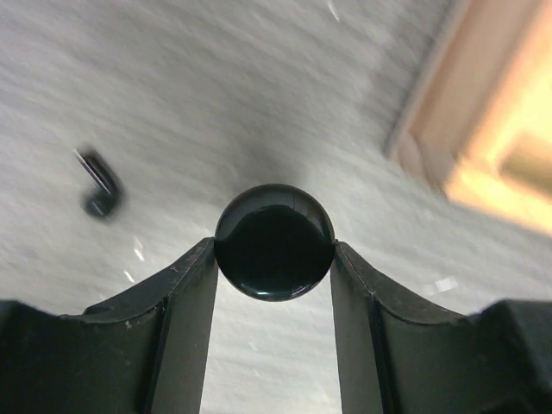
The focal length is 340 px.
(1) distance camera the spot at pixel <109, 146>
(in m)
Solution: 0.148 m
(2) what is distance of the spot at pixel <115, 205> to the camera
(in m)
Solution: 0.158 m
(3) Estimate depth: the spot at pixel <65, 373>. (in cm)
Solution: 4.7 cm
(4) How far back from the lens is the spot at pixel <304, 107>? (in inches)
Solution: 6.2 in
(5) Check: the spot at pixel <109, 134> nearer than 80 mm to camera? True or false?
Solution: False
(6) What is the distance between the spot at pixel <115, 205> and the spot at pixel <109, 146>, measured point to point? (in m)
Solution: 0.028 m
